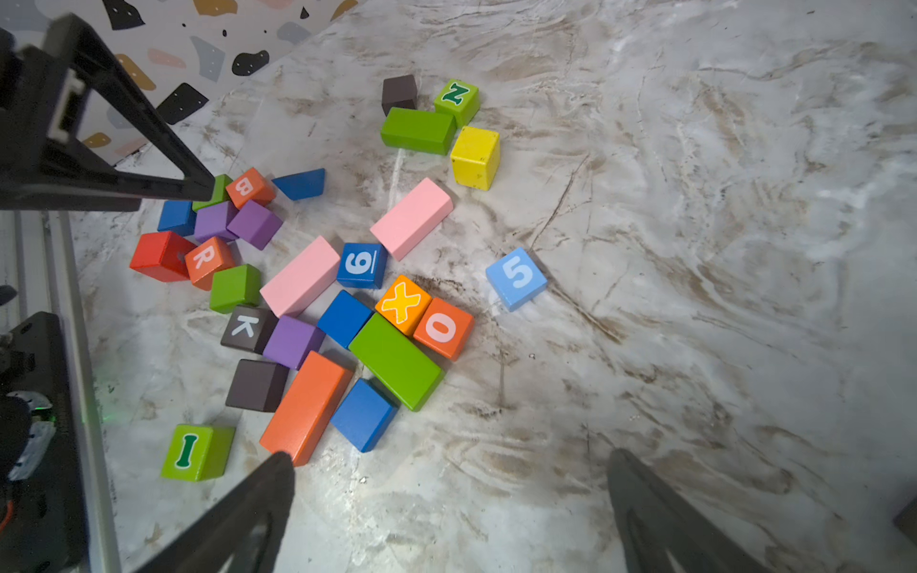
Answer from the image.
1. In OpenGL-style texture coordinates with v = 0 at the bottom of the image, which has the greater v, the plain yellow block at 475,152 or the long green block at 389,355?
the plain yellow block
2. If a flashlight at the dark brown block at 259,380 were aimed straight at the plain yellow block at 475,152, which way across the photo would its beam point, right or left?
right
3. To get the dark brown block at 259,380 sliding away from the plain yellow block at 475,152, which side of it do I hit, left or right, camera view?
right
